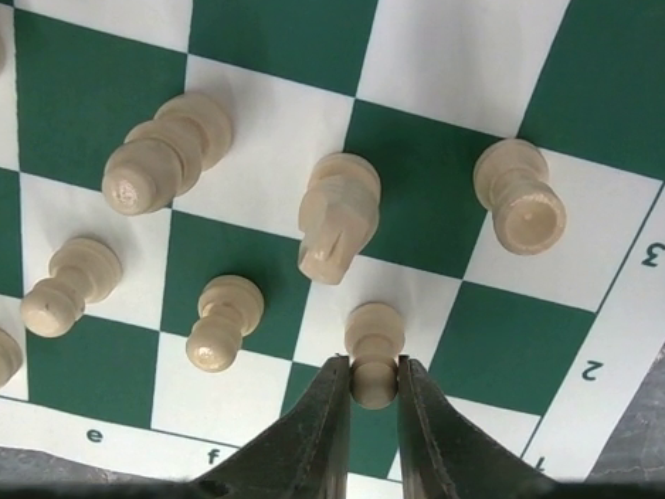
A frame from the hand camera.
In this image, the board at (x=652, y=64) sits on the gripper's right.
